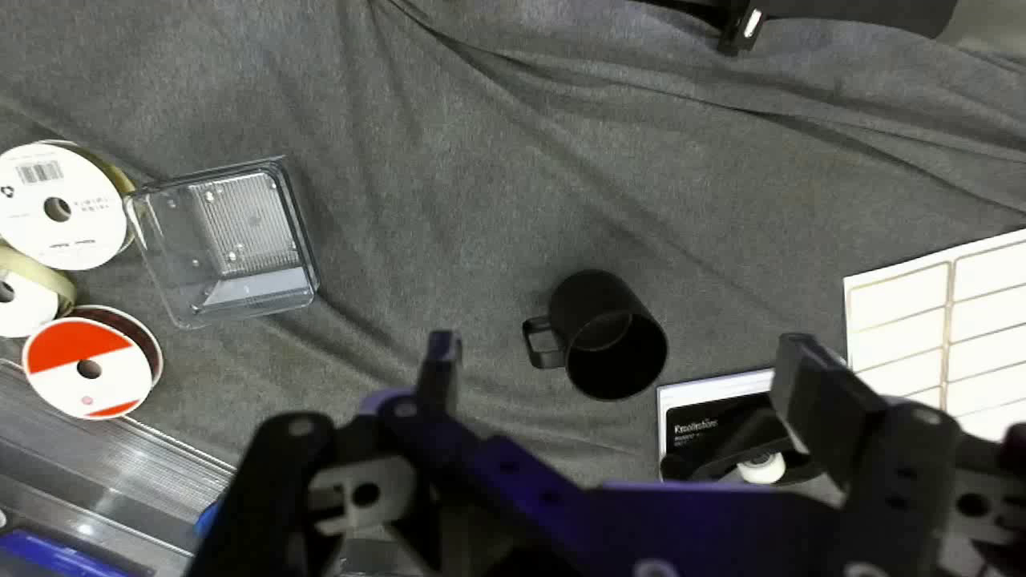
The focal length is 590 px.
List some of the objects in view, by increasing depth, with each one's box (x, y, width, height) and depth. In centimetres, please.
ribbon spool: [0, 140, 135, 130]; 46.0 cm
clear plastic container: [125, 157, 194, 172]; 48.9 cm
ribbon spool: [22, 305, 142, 115]; 50.2 cm
black mug: [522, 270, 146, 130]; 53.0 cm

